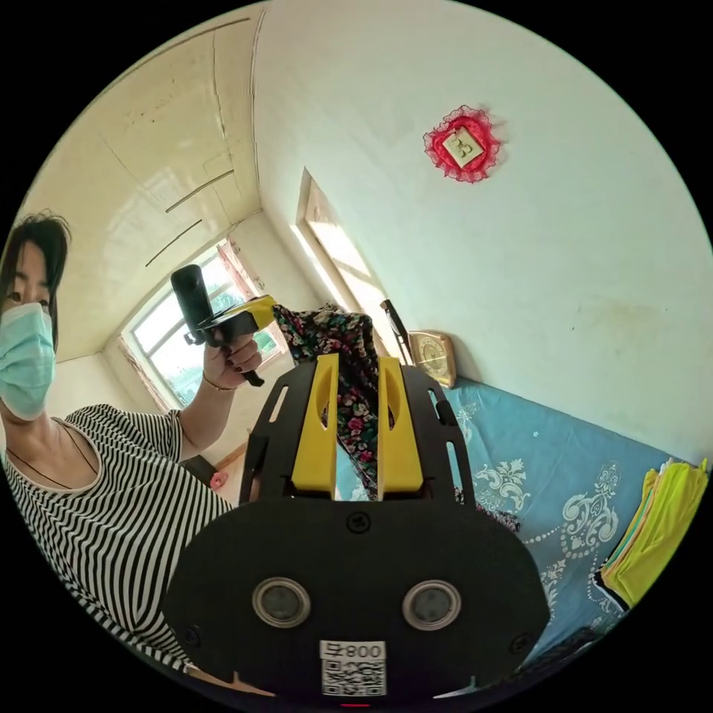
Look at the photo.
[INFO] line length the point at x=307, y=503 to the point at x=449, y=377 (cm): 126.3
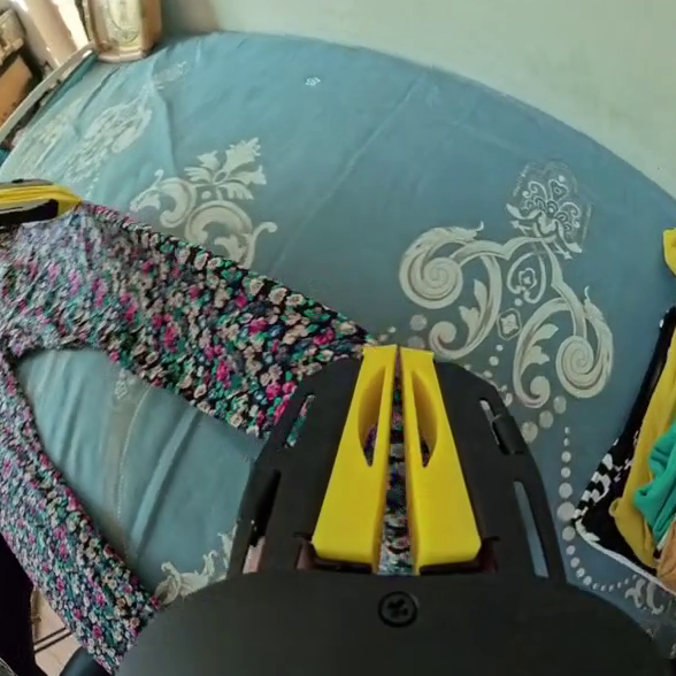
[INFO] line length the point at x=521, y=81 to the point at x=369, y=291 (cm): 46.3
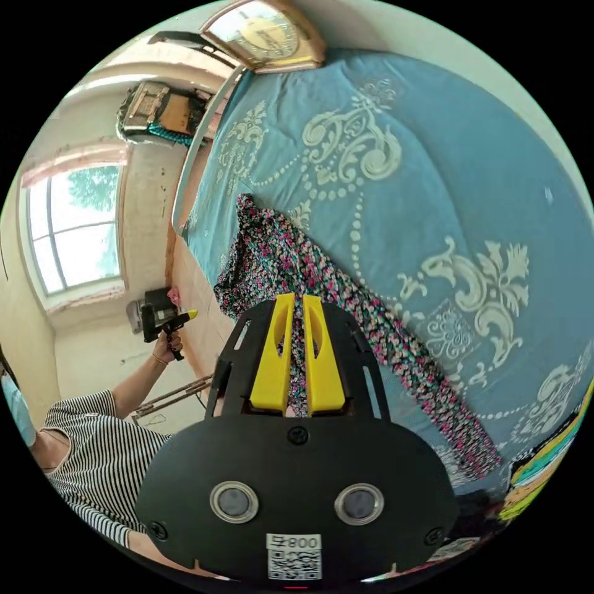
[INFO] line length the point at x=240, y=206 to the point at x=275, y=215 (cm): 12.8
